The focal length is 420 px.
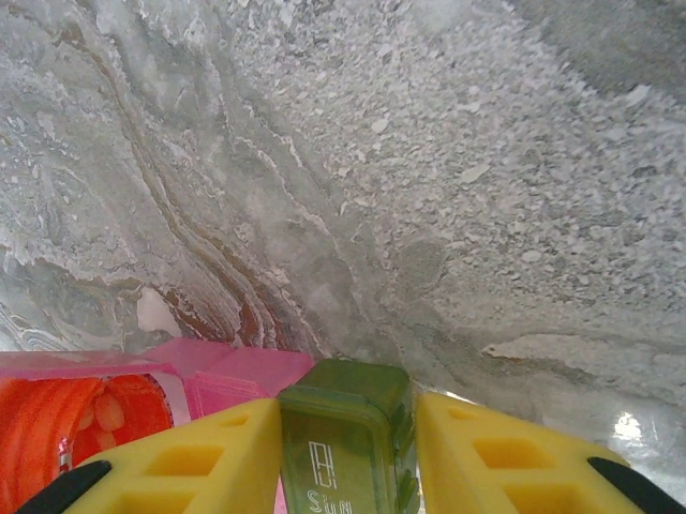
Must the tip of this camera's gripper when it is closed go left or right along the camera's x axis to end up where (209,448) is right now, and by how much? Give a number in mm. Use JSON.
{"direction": "left", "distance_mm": 24}

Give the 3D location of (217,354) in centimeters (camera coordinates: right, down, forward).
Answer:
(-3.8, 2.9, 12.4)

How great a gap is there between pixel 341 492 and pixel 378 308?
42mm

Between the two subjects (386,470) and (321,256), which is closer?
(386,470)

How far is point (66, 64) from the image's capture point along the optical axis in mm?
131

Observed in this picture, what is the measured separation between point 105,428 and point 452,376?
88 millimetres

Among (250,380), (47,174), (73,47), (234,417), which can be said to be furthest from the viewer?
(47,174)

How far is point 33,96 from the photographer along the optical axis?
0.14 metres

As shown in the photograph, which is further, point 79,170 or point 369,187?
point 79,170

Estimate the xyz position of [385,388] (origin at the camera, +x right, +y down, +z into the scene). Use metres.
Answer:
(0.009, 0.029, 0.093)

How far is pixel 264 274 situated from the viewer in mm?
118

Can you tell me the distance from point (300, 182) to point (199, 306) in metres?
0.06

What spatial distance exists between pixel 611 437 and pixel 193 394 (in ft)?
0.32

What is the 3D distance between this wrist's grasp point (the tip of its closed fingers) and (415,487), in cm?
2.5

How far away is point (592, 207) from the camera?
7.8cm

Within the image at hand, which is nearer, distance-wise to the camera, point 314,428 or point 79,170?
point 314,428

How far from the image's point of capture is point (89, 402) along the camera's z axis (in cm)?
10.0

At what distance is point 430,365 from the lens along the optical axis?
102 millimetres

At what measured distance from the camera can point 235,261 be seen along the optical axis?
121 mm

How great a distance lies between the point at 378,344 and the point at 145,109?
95mm

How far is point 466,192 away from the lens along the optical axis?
87 mm

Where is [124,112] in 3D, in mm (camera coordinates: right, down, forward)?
(-67, -44, 126)

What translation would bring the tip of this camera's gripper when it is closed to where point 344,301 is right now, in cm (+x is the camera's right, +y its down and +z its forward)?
(-0.1, -2.4, 1.5)

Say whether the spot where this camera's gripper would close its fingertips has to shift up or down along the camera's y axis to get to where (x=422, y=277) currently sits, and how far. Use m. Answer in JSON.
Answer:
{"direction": "up", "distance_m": 0.031}

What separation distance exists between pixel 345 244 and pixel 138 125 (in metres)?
0.07

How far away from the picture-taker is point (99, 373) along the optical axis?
3.94 inches

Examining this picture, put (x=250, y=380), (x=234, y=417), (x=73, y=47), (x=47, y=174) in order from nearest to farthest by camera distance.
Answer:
1. (x=234, y=417)
2. (x=250, y=380)
3. (x=73, y=47)
4. (x=47, y=174)
